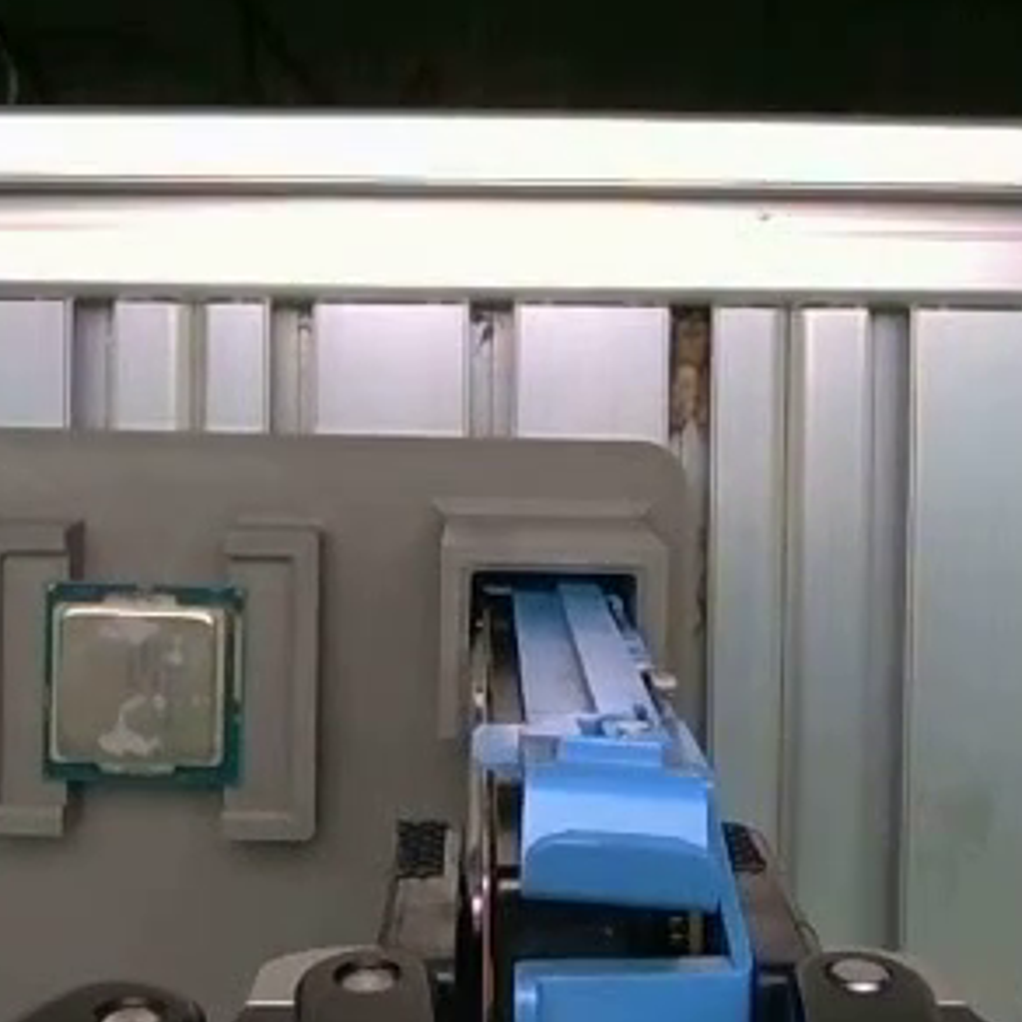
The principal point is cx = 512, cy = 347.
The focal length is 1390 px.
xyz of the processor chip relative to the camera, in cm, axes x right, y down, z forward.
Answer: (-6.8, 5.8, 25.6)
